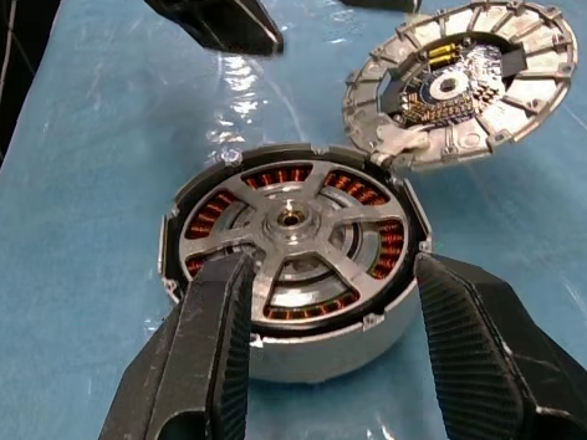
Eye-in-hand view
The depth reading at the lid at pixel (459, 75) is 0.20 metres.
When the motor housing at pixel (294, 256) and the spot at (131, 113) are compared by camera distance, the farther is the spot at (131, 113).
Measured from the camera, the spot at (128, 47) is 0.35 metres away.
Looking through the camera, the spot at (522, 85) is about 0.18 metres away.
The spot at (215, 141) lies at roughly 0.26 metres from the camera.
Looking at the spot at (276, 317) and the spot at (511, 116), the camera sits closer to the spot at (276, 317).
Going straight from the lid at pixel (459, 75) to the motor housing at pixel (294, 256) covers 0.11 metres.
